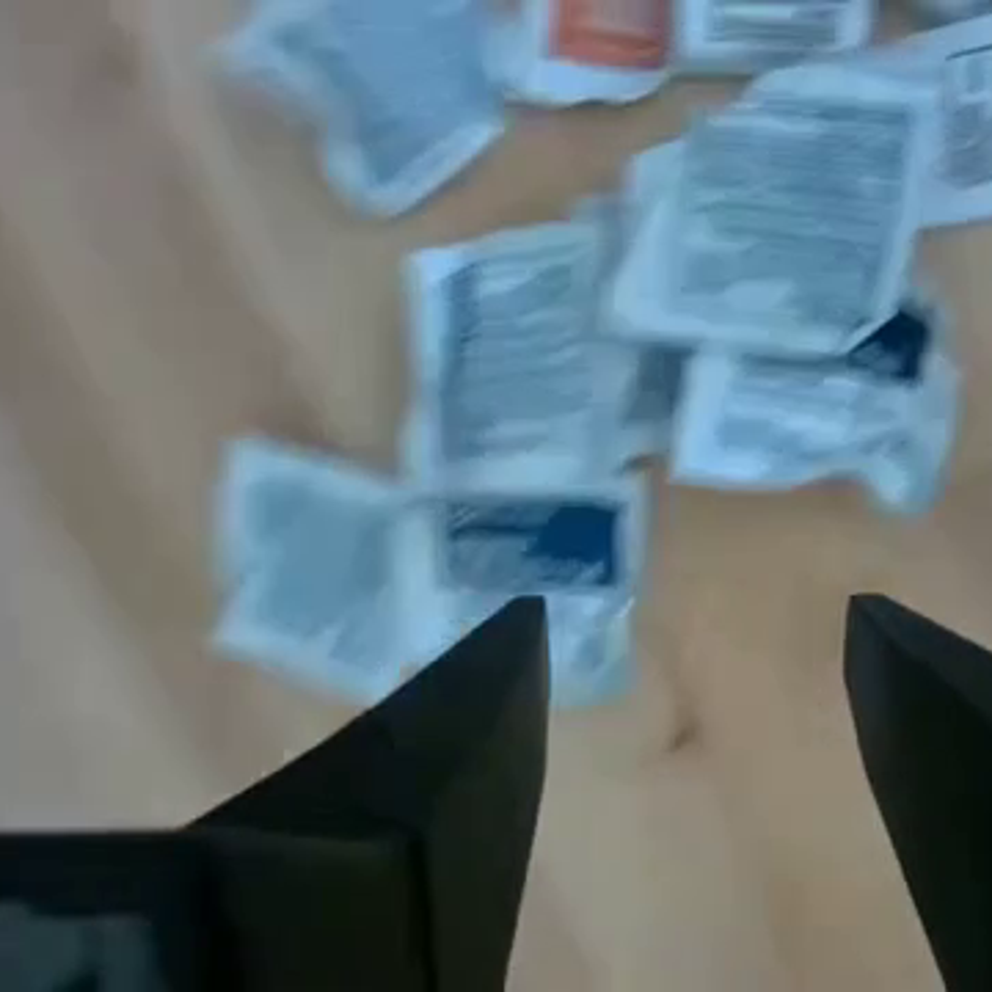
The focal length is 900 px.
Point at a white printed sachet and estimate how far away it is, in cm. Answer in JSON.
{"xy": [792, 422], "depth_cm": 17.1}
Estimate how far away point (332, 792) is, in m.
0.06
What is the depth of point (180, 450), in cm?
19.3
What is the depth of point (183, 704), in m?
0.21
